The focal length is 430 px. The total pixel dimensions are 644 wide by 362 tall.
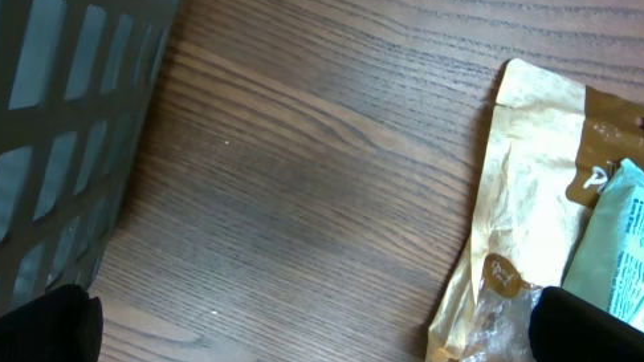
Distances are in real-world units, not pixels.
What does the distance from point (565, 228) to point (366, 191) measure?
3.94 inches

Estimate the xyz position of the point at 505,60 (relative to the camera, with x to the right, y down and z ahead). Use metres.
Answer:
(0.097, -0.064, 0.229)

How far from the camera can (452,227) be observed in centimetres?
25.1

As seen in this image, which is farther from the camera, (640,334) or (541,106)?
(541,106)

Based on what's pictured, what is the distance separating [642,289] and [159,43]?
0.26 meters

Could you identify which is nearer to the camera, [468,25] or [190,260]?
[468,25]

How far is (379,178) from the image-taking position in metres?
0.24

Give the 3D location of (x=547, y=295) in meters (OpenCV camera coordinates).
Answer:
(0.047, 0.024, 0.092)

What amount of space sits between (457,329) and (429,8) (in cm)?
17.9

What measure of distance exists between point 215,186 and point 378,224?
0.316 ft

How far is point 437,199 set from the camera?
0.25 metres

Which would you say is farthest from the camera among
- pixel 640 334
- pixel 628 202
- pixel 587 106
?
pixel 587 106

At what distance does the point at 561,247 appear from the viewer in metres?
0.22

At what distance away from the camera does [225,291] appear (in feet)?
0.86

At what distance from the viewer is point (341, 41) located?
0.23 metres

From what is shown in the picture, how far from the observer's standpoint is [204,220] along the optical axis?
0.25 m

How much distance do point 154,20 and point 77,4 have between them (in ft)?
0.25

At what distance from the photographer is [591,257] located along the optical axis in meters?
0.21

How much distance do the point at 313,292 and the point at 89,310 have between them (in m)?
0.18

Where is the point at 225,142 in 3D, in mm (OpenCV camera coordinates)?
(-54, -22, 240)

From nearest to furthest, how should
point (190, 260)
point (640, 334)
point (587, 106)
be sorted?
point (640, 334)
point (587, 106)
point (190, 260)

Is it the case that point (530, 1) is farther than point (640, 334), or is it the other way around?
point (530, 1)

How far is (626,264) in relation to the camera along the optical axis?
202 mm
